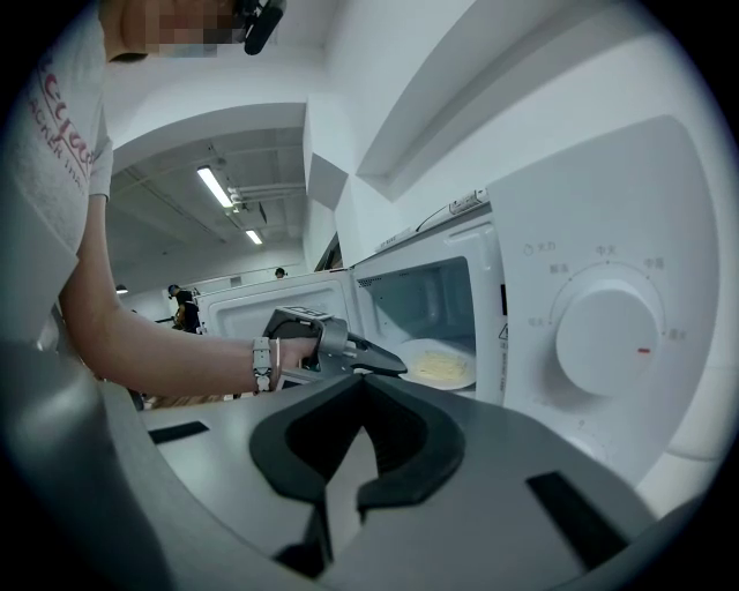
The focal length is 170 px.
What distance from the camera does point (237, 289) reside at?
31.9 centimetres

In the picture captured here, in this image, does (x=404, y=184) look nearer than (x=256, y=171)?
Yes

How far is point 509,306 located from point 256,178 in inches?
153.46

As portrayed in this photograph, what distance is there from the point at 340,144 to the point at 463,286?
2.844 ft

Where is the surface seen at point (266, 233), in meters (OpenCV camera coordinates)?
(-3.092, -1.761, 4.695)

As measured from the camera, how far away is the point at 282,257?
4906 millimetres

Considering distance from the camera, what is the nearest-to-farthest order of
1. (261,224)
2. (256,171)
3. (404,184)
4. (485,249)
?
(485,249), (404,184), (256,171), (261,224)

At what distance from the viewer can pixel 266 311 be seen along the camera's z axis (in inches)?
13.60

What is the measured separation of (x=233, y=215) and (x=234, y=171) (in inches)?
42.84

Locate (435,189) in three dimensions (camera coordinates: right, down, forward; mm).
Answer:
(236, -357, 537)

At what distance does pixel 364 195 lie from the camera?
2.459 ft

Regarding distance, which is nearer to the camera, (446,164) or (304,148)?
(446,164)

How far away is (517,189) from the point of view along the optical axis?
0.060 metres

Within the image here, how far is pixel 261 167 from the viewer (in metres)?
2.350

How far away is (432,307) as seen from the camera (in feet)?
1.664

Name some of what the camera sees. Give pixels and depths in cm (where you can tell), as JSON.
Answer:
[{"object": "plate", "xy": [439, 367], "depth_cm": 25.3}, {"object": "big dial", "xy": [605, 341]}]

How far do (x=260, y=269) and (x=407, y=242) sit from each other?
18.444ft

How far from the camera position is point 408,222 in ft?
2.376
